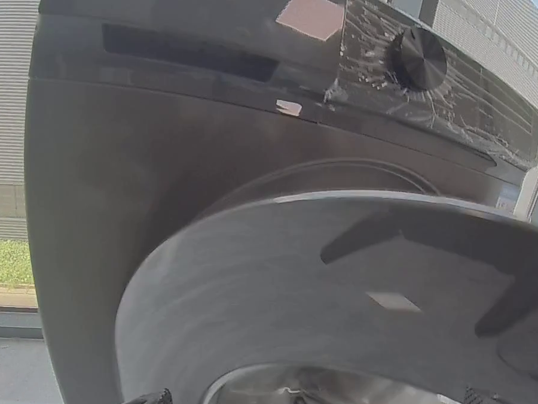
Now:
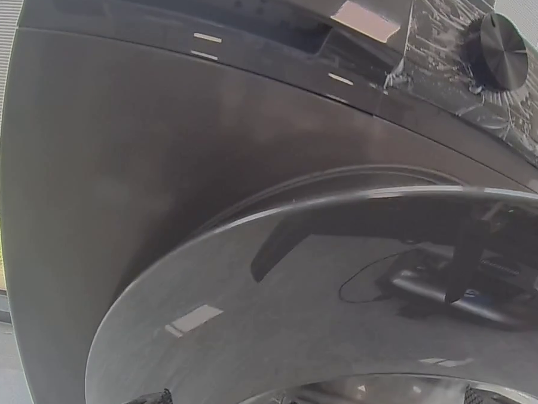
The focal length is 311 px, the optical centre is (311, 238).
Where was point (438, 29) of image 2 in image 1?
[366, 48]
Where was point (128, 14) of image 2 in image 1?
[119, 64]
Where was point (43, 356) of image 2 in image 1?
[67, 350]
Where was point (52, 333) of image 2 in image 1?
[74, 328]
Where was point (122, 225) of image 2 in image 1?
[129, 231]
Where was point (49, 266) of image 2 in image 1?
[70, 270]
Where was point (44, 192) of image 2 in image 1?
[62, 211]
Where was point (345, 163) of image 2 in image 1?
[299, 163]
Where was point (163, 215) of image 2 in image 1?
[161, 219]
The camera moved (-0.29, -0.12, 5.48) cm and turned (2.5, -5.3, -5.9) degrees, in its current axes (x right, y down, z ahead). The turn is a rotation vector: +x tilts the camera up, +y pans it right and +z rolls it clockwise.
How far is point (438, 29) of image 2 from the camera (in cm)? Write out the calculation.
In image 1: (366, 48)
Lens distortion: too large to triangulate
Estimated depth ~ 16.8 cm
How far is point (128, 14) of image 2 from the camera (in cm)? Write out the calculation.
In image 1: (119, 64)
Lens distortion: too large to triangulate
Estimated depth ~ 11.9 cm
